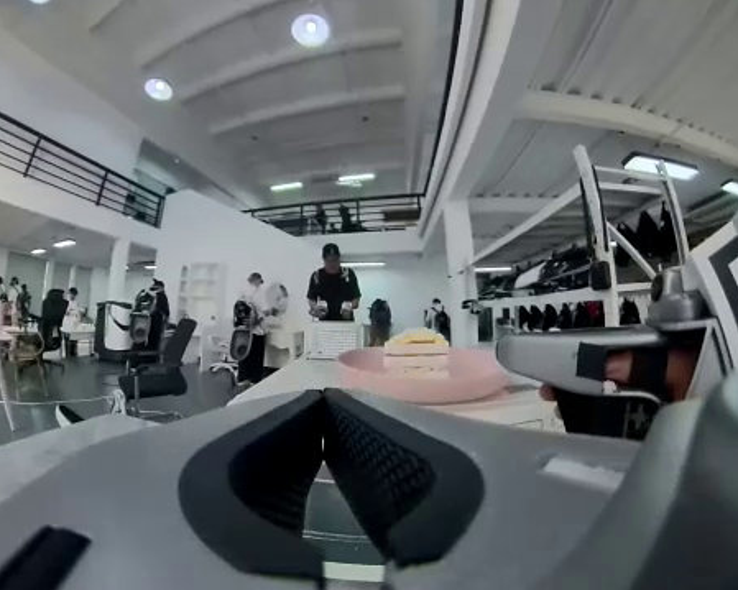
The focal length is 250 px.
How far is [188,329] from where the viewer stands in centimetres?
182.0

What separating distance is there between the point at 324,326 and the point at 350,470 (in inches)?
70.46

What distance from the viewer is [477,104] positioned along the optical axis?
1547 mm

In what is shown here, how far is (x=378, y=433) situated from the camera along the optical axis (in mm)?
77

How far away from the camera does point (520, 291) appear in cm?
165.0

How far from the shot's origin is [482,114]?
1.511 m

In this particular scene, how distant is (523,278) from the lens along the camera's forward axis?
162.2 cm

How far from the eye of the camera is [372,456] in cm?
8.0

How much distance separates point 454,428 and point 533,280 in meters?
1.727

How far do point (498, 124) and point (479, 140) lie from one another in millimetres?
240

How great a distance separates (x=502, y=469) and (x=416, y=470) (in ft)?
0.072

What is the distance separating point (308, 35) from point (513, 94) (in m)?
3.330

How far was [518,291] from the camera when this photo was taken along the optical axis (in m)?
1.664

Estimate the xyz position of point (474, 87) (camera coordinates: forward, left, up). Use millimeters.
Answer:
(1500, -880, 1542)

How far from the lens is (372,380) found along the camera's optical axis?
0.291 metres

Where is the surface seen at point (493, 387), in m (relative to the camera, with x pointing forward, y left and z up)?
(0.292, -0.153, -0.113)

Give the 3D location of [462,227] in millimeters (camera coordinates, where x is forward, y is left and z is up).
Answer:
(3105, -1226, 843)
